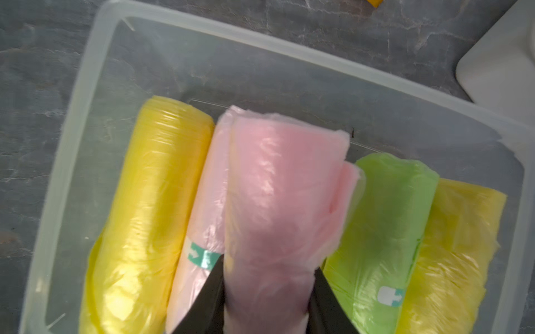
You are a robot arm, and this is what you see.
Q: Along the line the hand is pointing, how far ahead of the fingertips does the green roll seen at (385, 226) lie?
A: 0.023 m forward.
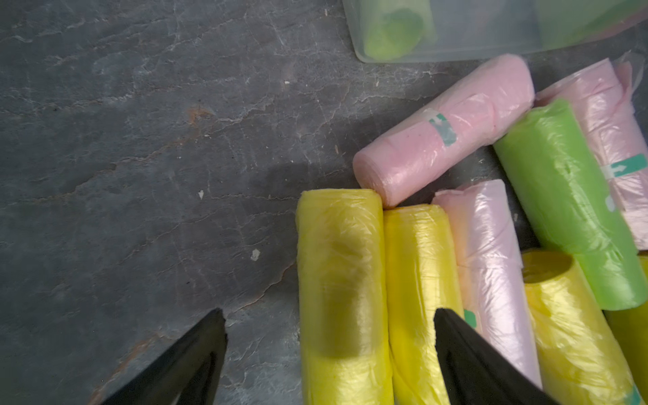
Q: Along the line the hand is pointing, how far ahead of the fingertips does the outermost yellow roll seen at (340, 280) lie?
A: 0.034 m forward.
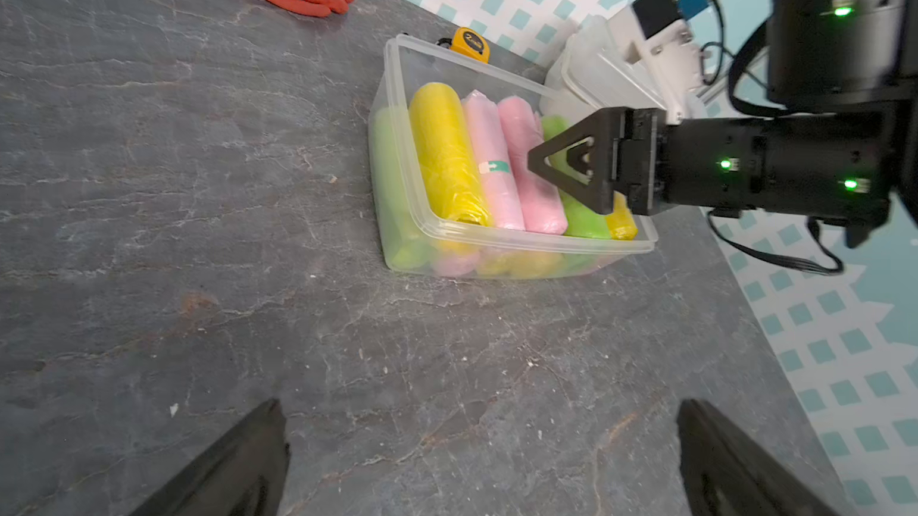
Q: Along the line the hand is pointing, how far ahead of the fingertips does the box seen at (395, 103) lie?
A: 0.254 m forward.
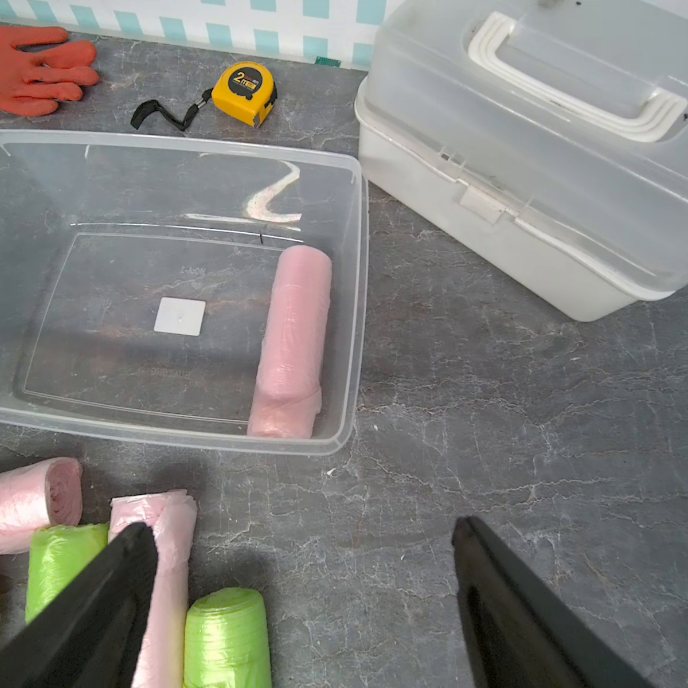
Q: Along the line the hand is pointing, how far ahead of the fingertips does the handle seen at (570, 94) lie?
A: 0.227 m forward.
